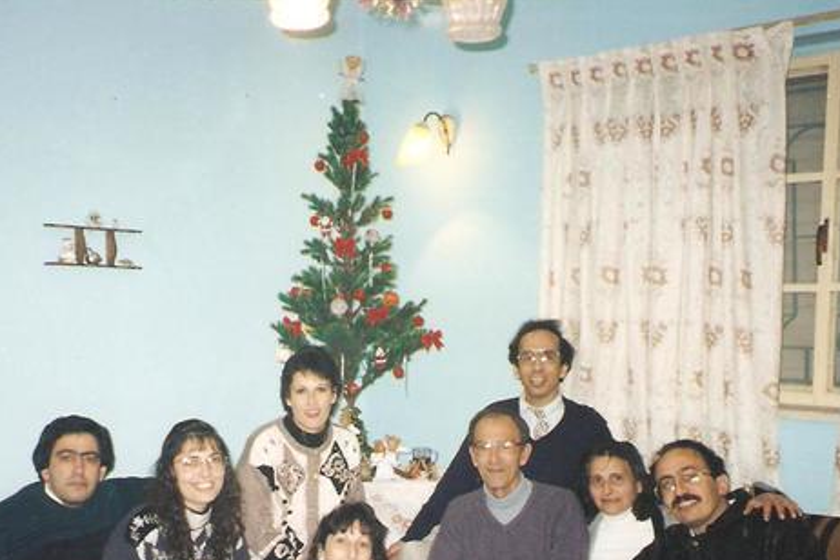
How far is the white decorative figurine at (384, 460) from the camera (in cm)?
416.4
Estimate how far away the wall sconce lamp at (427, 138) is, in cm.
443.0
